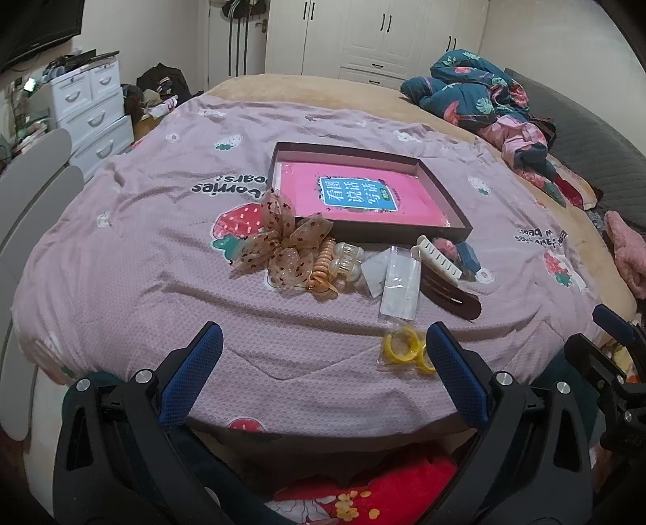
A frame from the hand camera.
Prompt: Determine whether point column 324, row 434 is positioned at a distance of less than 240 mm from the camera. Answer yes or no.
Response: Yes.

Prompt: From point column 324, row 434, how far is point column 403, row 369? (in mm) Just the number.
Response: 99

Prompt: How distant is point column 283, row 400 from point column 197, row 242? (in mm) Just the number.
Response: 209

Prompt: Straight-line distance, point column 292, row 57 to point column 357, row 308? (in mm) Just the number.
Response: 2764

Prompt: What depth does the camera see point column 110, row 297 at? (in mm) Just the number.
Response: 208

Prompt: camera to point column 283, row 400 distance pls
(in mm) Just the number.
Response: 188

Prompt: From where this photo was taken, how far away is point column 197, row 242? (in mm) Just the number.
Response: 281

